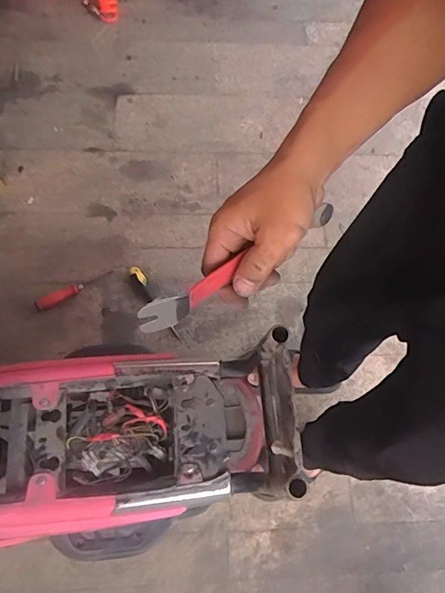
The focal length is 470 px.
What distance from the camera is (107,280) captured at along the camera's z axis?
1.168m

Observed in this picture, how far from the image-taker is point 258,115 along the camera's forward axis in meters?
1.343

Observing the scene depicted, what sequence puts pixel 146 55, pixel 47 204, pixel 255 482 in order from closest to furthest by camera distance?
1. pixel 255 482
2. pixel 47 204
3. pixel 146 55

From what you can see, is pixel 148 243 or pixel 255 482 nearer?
pixel 255 482

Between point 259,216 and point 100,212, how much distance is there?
0.952 meters

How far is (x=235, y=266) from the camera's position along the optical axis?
360 mm

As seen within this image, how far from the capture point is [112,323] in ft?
3.706

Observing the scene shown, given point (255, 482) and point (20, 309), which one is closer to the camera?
point (255, 482)

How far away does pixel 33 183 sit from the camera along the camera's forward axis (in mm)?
1203

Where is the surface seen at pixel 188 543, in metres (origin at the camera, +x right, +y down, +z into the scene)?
(-0.075, 0.545, 1.031)

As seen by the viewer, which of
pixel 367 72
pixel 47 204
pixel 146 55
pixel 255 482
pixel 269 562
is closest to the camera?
pixel 367 72

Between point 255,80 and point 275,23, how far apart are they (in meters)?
0.222

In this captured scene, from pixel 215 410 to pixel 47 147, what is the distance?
95.1cm

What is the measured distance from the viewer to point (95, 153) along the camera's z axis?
1245 millimetres

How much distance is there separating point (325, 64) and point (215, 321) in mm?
862

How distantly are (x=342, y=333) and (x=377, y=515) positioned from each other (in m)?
0.690

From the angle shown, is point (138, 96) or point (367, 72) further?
point (138, 96)

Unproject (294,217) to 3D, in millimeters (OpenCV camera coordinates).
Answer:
(53, -57, 341)

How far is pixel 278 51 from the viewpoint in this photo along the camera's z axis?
1.413 metres

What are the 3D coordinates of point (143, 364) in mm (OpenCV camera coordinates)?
(-102, 88, 606)

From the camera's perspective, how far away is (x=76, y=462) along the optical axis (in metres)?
0.590

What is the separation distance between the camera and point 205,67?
1.365 meters

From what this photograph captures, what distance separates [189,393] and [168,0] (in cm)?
133.4
